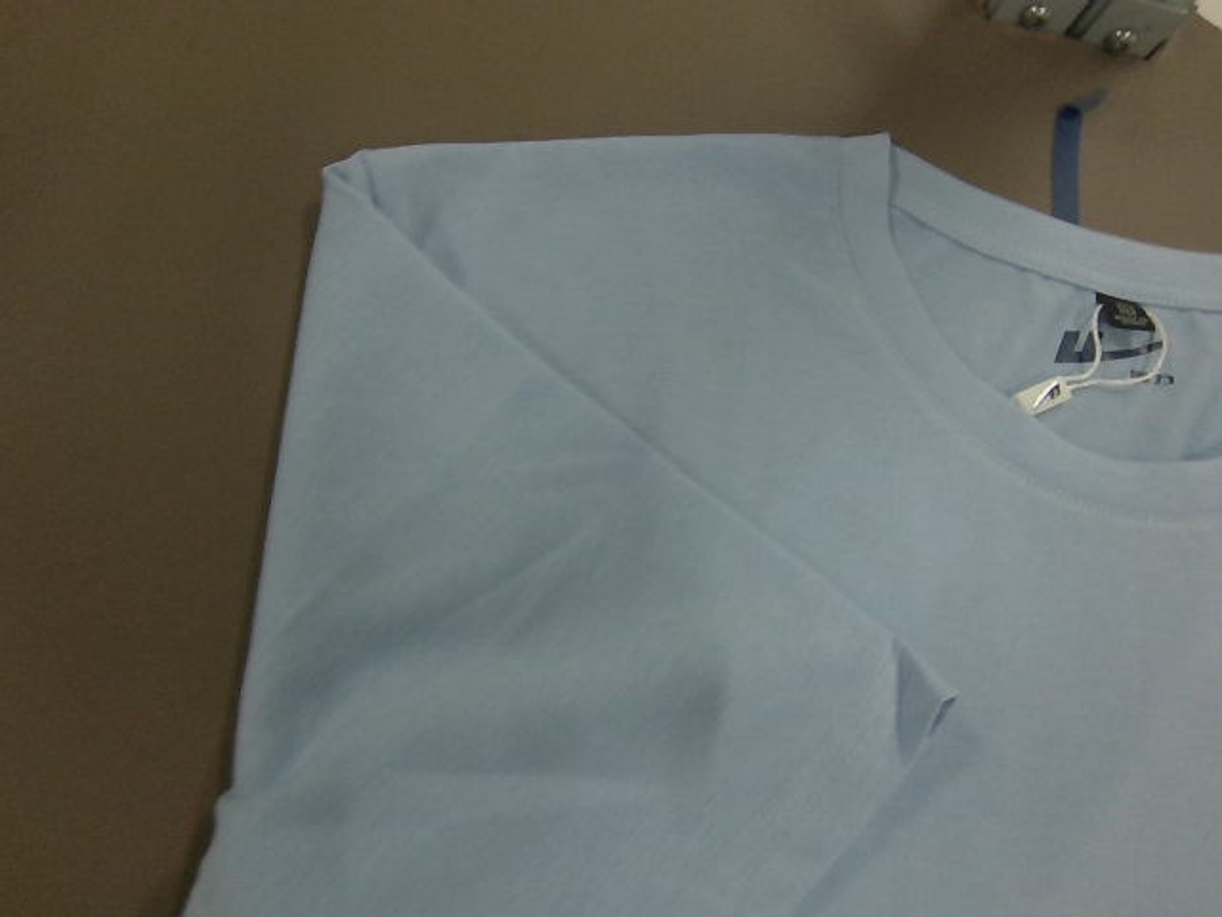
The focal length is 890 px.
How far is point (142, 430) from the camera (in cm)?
22.4
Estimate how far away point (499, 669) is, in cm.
21.6
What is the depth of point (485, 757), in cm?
20.9
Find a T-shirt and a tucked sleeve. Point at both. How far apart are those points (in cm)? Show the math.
T-shirt: pixel (690, 587), depth: about 23.0 cm
Tucked sleeve: pixel (545, 686), depth: about 21.6 cm
Gap in the image plane: about 4.3 cm
Depth gap = 23.0 - 21.6 = 1.4 cm
Distance = sqrt(gap in the image plane^2 + depth gap^2) = sqrt(4.3^2 + 1.4^2) = 4.5 cm
